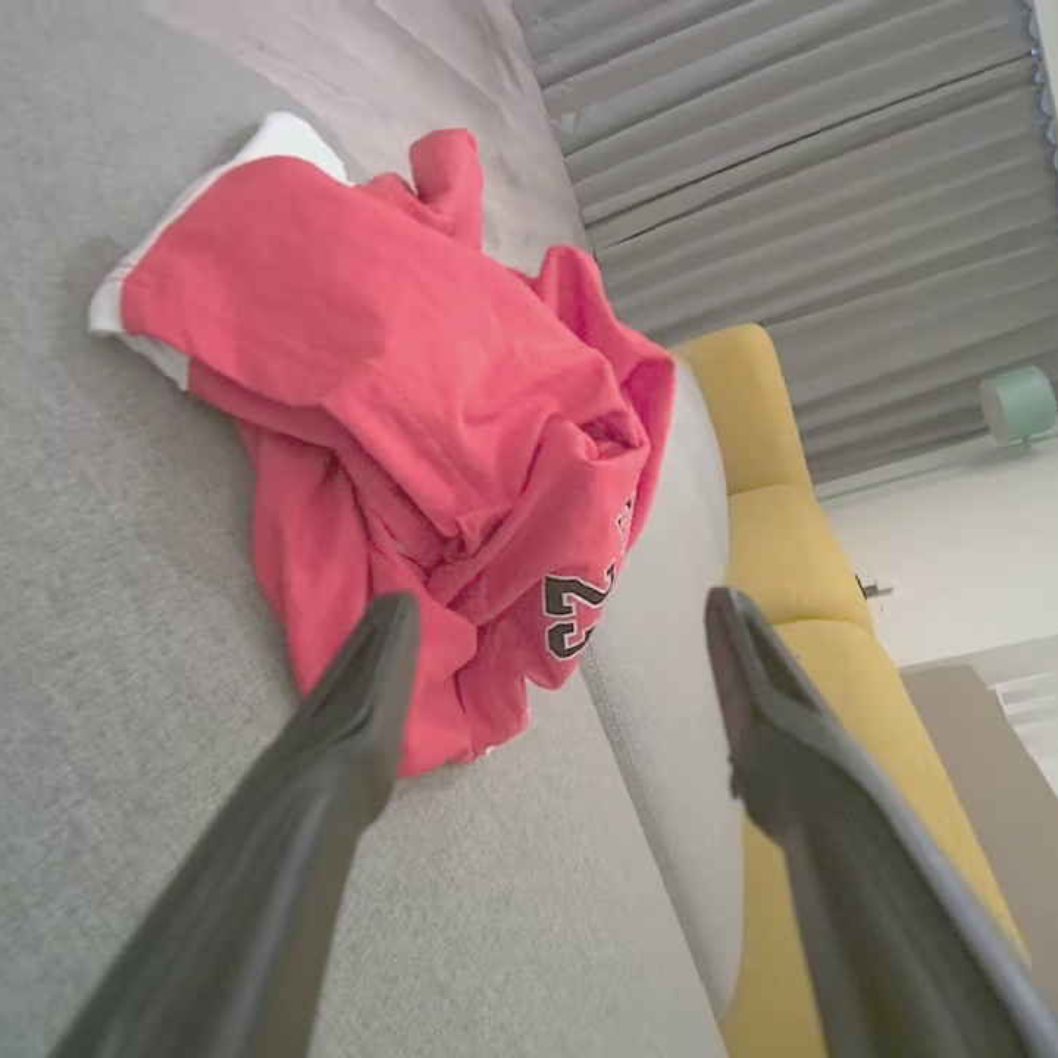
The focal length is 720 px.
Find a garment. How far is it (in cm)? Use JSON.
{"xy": [440, 387], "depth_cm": 20.1}
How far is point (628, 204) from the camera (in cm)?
339.9
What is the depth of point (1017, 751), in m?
1.539
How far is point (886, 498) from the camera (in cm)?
317.4
